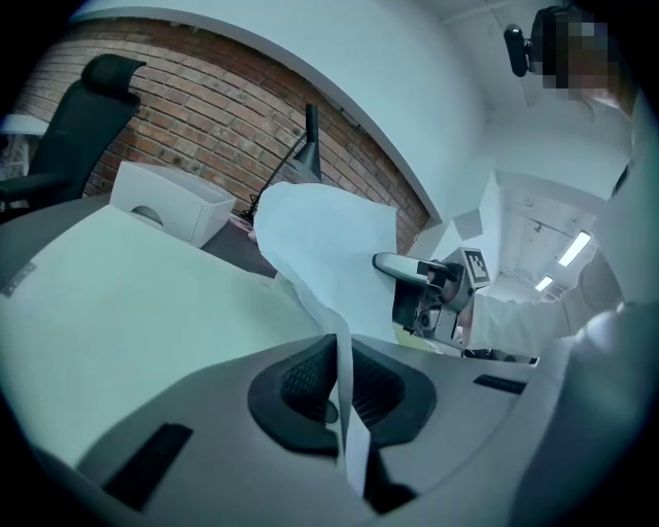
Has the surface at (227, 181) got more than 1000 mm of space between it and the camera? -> No
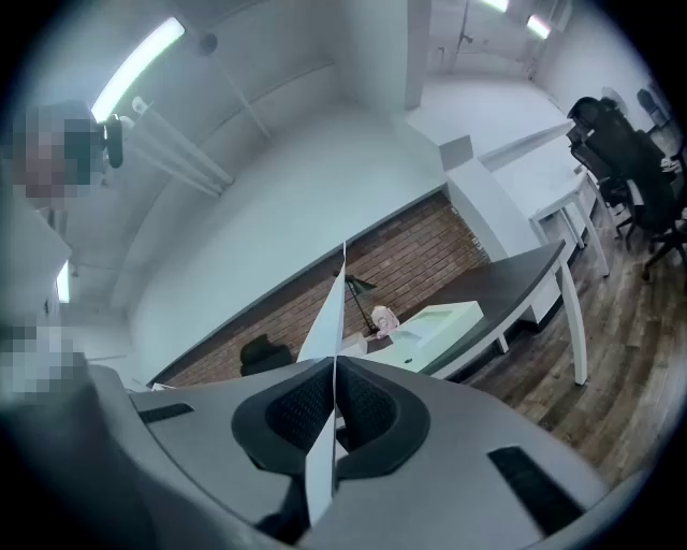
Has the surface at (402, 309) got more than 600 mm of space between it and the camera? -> Yes
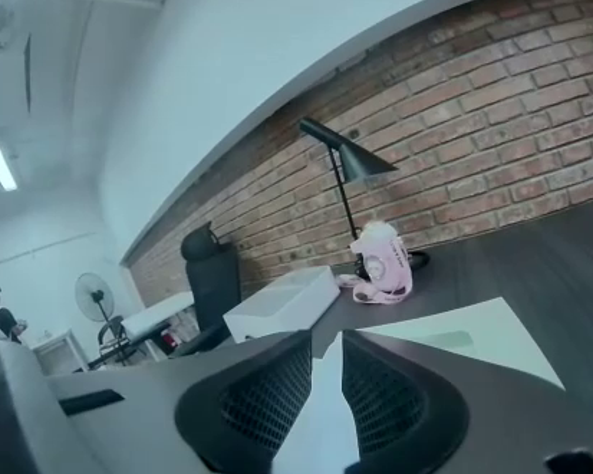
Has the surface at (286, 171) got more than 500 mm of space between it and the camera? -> Yes
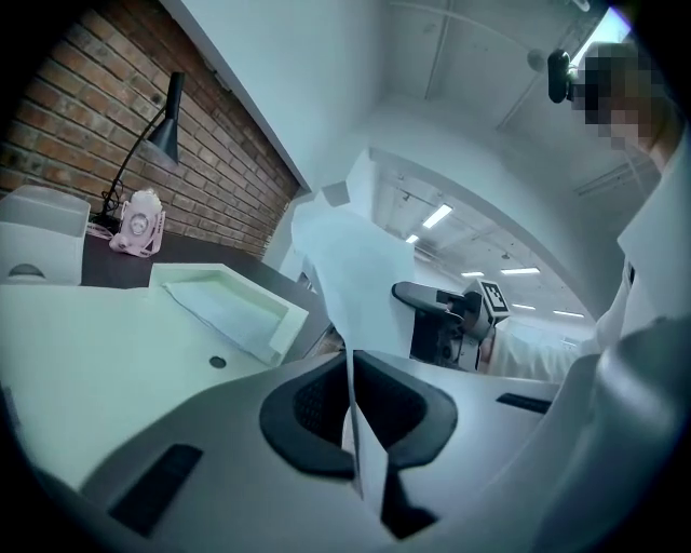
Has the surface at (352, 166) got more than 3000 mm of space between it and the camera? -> No
